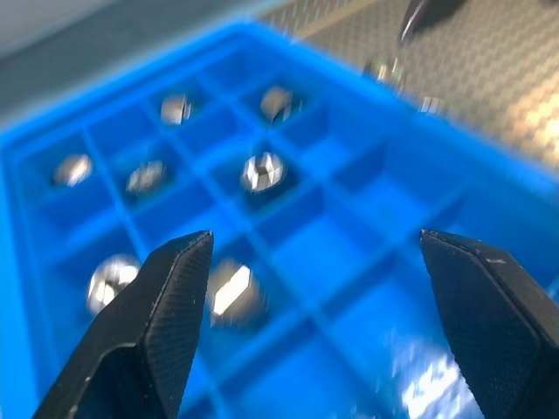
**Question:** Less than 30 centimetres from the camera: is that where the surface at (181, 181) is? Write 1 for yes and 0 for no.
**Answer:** 1

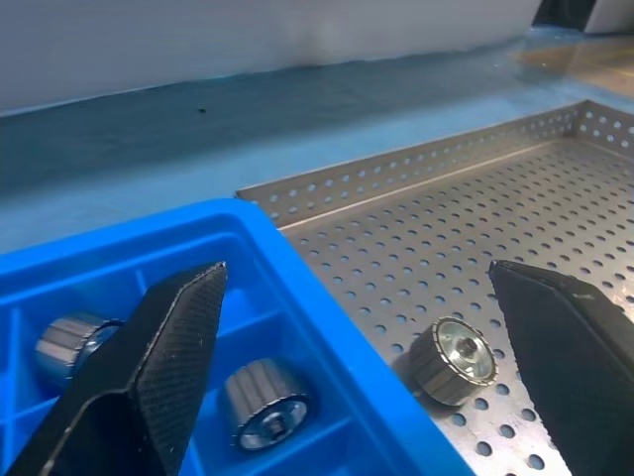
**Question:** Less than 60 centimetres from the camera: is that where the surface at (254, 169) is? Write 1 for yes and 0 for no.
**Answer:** 1

